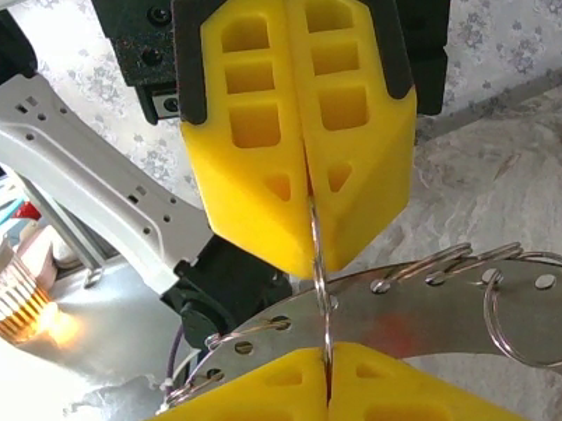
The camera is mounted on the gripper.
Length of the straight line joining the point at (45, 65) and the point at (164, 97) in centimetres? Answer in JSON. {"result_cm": 58.1}
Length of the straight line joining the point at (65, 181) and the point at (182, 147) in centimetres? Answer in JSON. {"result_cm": 33.4}
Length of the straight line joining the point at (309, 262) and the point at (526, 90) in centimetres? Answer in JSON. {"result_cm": 73.8}
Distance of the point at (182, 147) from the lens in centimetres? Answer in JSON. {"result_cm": 74.8}
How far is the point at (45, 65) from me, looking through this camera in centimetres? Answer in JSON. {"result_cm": 67.8}
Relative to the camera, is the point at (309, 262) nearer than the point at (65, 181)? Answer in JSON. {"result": true}
